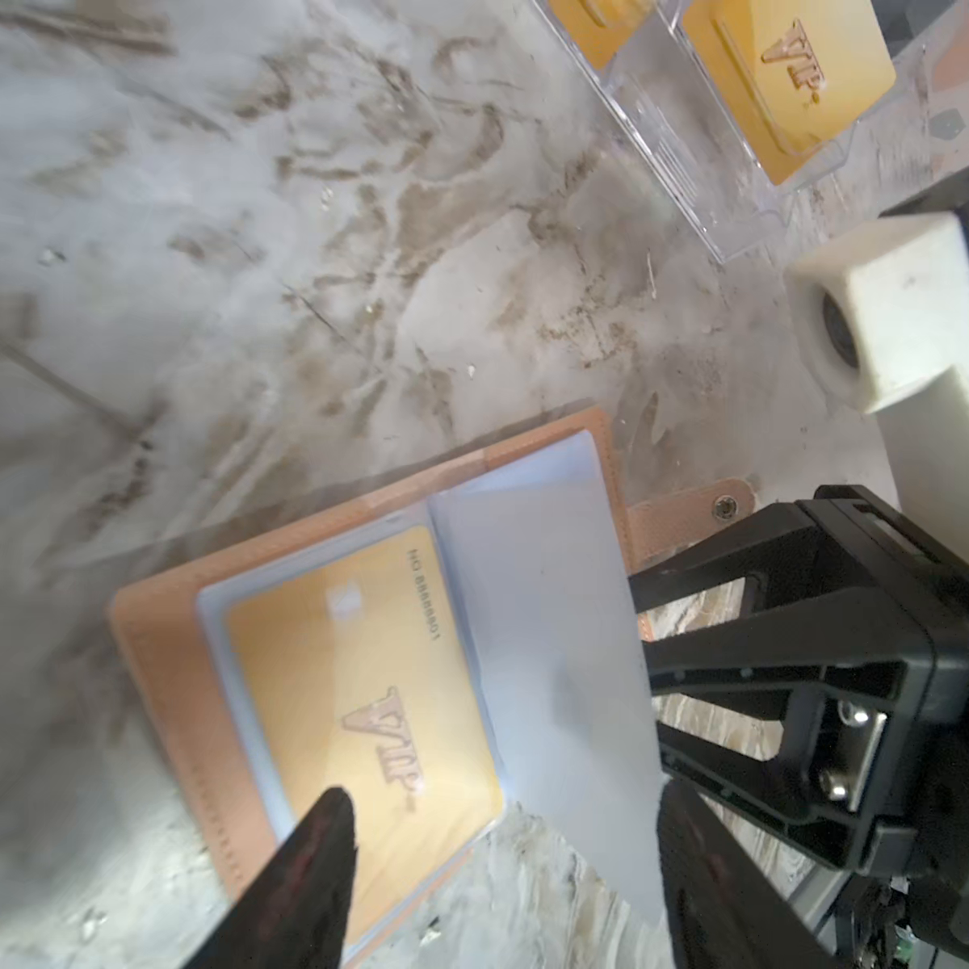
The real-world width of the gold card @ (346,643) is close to 56 millimeters.
